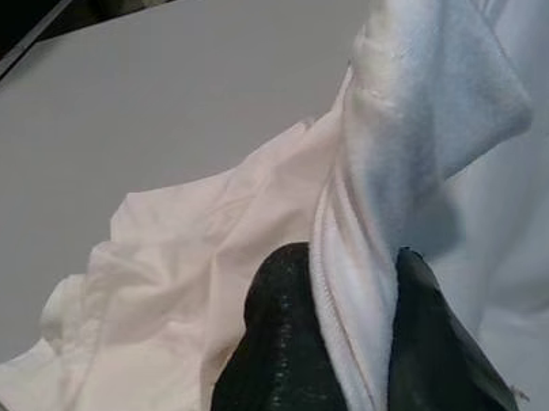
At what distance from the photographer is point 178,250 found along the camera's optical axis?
344mm

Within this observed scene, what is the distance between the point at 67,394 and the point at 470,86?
288 millimetres

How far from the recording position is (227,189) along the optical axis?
37.1 centimetres

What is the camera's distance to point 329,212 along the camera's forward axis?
0.069 meters

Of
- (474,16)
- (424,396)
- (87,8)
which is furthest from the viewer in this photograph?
(87,8)

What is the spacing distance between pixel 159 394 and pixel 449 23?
0.249 m

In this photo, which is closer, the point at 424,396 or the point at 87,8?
the point at 424,396

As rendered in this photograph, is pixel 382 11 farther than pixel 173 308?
No

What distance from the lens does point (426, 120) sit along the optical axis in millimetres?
71

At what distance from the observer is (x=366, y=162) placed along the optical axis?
67mm

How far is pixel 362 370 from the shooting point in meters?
0.060

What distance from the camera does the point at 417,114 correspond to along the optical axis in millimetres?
69

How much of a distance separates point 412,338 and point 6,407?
0.326 m

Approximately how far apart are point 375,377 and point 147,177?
39.9cm

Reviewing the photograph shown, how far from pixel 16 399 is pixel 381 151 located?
32.1 cm

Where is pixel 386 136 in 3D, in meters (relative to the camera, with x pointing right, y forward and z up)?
(0.014, 0.067, 0.008)

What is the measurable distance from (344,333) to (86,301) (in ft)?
0.975

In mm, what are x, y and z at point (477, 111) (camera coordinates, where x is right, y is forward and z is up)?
(31, 82, 14)

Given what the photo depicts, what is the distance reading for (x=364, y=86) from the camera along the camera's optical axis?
2.74 inches

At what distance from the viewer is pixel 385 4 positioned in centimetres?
7.4

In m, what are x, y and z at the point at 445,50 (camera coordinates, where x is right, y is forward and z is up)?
(0.024, 0.076, 0.021)

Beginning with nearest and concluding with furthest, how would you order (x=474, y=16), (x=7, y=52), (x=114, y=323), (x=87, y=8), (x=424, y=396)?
1. (x=424, y=396)
2. (x=474, y=16)
3. (x=114, y=323)
4. (x=7, y=52)
5. (x=87, y=8)

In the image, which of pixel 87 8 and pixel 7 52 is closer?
pixel 7 52
